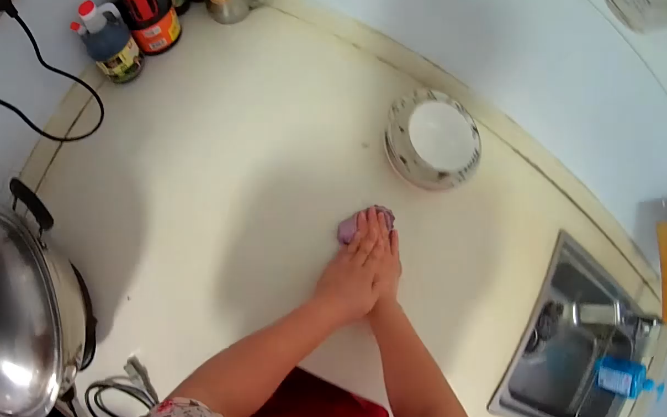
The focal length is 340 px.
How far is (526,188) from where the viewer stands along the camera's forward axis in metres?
0.664

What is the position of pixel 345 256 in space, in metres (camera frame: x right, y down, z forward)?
(0.019, 0.074, 0.525)

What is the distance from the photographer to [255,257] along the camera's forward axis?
1.863ft

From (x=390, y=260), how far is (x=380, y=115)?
27.6cm

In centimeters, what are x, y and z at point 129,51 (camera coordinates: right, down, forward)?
(-35.3, -28.5, 47.6)

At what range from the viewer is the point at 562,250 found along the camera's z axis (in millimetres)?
639

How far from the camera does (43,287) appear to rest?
296 millimetres

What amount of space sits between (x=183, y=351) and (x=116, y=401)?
0.181 metres

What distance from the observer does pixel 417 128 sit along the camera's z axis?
20.93 inches

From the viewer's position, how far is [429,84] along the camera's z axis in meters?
0.627

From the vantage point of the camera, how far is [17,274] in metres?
0.287

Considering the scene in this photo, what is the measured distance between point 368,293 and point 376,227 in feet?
0.426

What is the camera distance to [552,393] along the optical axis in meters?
0.771

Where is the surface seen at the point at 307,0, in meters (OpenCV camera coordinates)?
(-0.045, -0.440, 0.620)

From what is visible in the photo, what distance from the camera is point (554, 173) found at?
660mm

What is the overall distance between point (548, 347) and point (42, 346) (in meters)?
1.167
